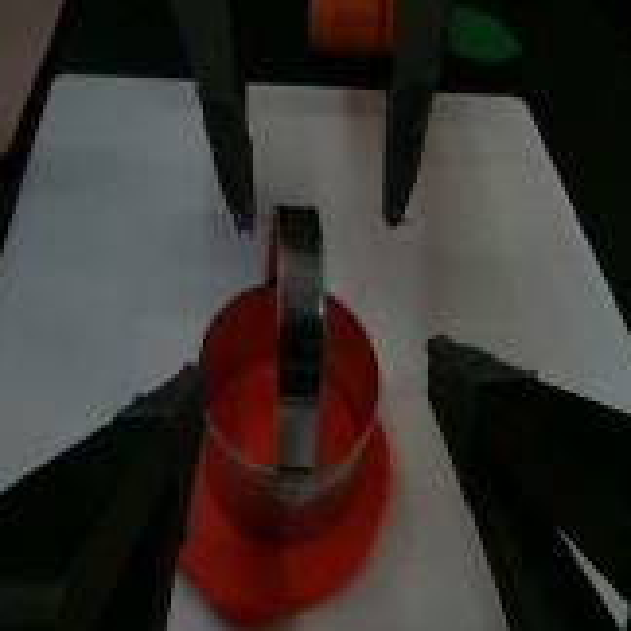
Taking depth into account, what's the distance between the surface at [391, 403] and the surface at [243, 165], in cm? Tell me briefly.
The distance of the surface at [391, 403] from the surface at [243, 165] is about 8.7 centimetres.
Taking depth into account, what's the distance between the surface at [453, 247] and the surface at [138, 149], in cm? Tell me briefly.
The distance of the surface at [453, 247] from the surface at [138, 149] is about 15.5 centimetres.
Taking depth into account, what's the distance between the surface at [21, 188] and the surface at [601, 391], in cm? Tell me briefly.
The distance of the surface at [21, 188] from the surface at [601, 391] is about 25.8 centimetres.
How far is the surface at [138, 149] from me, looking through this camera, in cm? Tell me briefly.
In camera coordinates, the surface at [138, 149] has a depth of 29.4 centimetres.
